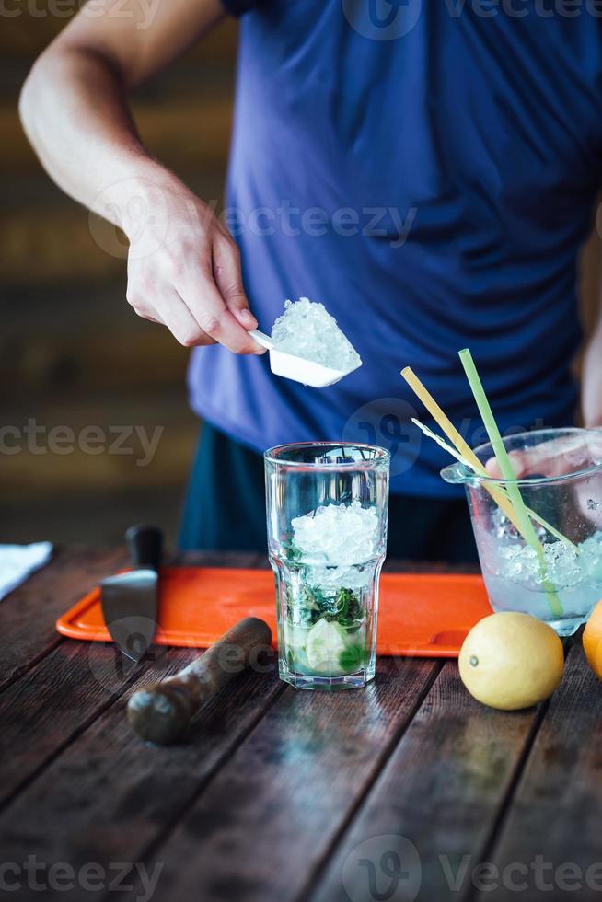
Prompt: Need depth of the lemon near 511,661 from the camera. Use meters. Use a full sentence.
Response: The camera sees the lemon near 511,661 at a depth of 0.925 m.

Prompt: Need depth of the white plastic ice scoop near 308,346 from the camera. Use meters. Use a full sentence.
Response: The camera sees the white plastic ice scoop near 308,346 at a depth of 1.002 m.

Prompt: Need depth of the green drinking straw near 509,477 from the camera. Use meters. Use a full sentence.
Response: The camera sees the green drinking straw near 509,477 at a depth of 1.036 m.

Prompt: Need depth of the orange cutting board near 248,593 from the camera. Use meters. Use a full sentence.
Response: The camera sees the orange cutting board near 248,593 at a depth of 1.148 m.

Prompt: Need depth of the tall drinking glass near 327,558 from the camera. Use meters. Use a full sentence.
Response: The camera sees the tall drinking glass near 327,558 at a depth of 0.965 m.

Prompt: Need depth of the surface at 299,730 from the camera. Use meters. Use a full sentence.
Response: The camera sees the surface at 299,730 at a depth of 0.921 m.

